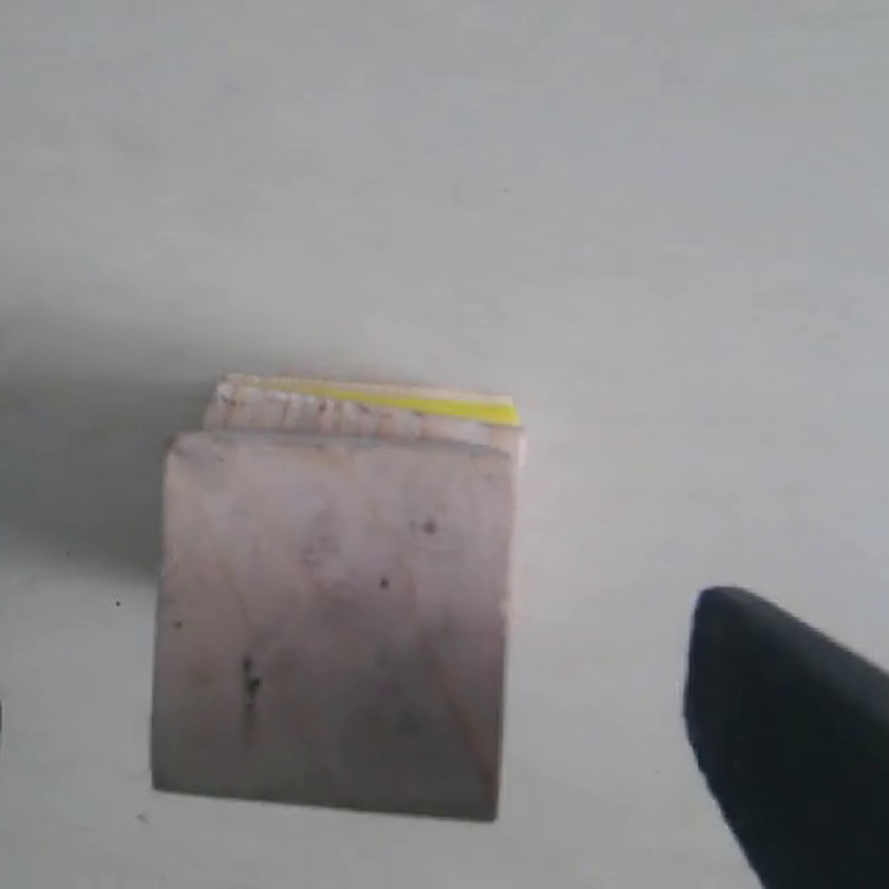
How far vertically does the tiniest cube located at (x=330, y=619) sit from the gripper's forward line, in the gripper's own frame?
Answer: Target offset 16 mm up.
